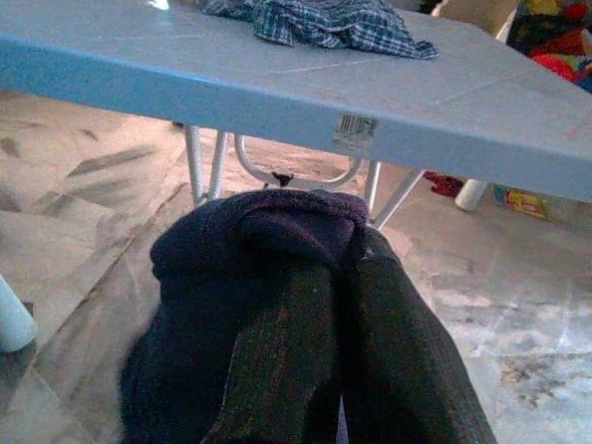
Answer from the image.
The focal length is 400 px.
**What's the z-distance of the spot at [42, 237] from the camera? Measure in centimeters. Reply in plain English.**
The camera is 111.8 centimetres from the spot at [42, 237].

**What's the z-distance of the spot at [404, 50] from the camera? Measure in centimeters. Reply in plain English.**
The camera is 49.6 centimetres from the spot at [404, 50].

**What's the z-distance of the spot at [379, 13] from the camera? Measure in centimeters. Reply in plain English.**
The camera is 45.5 centimetres from the spot at [379, 13].

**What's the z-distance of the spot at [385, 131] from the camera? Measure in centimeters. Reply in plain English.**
The camera is 35.0 centimetres from the spot at [385, 131].

